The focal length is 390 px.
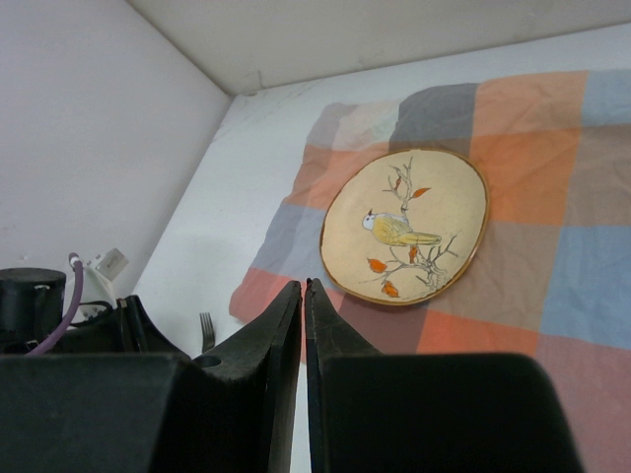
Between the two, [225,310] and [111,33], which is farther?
[111,33]

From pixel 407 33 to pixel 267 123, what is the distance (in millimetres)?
294

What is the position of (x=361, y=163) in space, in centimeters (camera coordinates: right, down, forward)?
(5.8, -10.1, 51.6)

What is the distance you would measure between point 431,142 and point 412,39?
0.191m

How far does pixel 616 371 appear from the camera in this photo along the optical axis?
277 millimetres

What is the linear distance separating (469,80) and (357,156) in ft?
0.570

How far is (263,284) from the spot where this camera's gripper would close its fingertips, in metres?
0.375

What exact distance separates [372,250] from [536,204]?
0.175 meters

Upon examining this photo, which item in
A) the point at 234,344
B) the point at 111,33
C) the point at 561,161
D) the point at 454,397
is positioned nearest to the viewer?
the point at 454,397

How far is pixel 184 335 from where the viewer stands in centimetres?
58.4

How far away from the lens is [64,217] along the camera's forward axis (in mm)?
644

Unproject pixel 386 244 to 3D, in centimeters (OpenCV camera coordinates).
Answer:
(8.0, 0.6, 44.7)

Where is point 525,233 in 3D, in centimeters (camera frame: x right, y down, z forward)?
(19.6, -0.6, 36.3)

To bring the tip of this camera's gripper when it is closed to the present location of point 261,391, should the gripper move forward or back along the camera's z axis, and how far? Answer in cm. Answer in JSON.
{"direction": "back", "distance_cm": 9.9}

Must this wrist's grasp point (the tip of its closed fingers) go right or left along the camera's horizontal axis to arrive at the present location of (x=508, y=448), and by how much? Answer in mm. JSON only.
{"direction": "right", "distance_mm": 20}

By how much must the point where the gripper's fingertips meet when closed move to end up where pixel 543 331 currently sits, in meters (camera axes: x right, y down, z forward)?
(0.192, 0.057, 0.169)

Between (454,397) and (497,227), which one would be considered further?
(497,227)

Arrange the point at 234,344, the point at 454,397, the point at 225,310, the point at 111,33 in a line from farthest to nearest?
the point at 111,33, the point at 225,310, the point at 234,344, the point at 454,397

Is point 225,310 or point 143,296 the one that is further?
point 143,296

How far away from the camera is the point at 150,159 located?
740 millimetres

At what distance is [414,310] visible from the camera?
0.393 meters

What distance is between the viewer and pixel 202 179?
76.2 cm

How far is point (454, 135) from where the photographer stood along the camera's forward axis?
442 millimetres

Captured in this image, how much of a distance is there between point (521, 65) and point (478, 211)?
8.49 inches

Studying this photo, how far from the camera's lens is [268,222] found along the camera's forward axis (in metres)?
0.594

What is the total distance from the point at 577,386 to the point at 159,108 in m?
0.763

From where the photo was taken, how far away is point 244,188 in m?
0.669
